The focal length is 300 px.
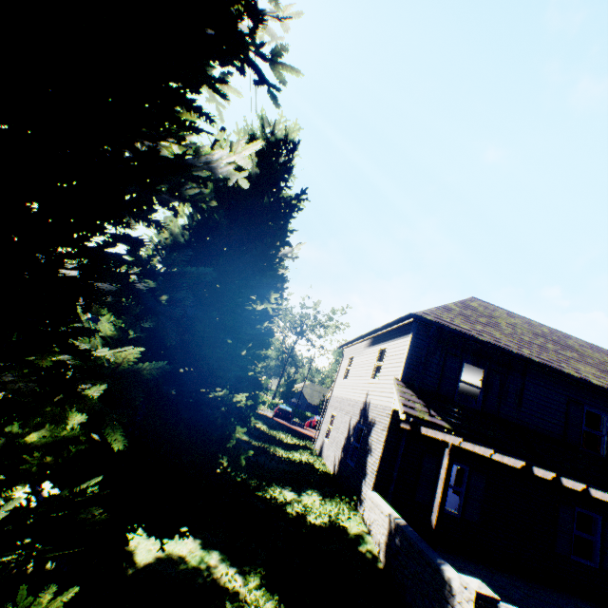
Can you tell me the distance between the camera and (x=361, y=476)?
1089 cm

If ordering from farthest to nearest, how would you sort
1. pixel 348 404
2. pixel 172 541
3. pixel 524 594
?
pixel 348 404 → pixel 524 594 → pixel 172 541

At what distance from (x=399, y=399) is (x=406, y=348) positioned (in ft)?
7.15

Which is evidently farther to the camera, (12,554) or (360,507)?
(360,507)

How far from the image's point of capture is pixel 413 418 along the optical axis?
9.09 m

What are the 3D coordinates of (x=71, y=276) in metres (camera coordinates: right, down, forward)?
(-1.19, -0.14, 1.55)

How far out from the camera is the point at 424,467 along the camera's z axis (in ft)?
33.3

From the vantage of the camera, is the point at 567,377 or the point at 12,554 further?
the point at 567,377

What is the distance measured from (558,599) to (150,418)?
12.6 m

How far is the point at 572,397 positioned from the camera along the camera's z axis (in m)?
11.5

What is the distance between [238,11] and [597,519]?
16.6 metres

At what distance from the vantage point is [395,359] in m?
11.8

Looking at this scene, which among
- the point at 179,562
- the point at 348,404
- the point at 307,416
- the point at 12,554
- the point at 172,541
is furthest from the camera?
the point at 307,416

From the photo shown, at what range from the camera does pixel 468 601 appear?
16.3ft

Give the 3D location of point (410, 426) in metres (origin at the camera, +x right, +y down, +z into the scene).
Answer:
(3.33, 3.81, 9.48)

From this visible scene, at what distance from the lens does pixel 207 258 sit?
6.50 metres

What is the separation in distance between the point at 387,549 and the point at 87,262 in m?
9.47

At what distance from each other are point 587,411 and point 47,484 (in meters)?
20.2

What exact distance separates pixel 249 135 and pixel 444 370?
9890 millimetres

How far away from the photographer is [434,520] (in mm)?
6883

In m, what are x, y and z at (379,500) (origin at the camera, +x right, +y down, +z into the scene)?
(2.25, 5.85, 9.06)

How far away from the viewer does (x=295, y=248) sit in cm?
840

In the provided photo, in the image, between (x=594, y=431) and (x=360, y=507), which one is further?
(x=594, y=431)
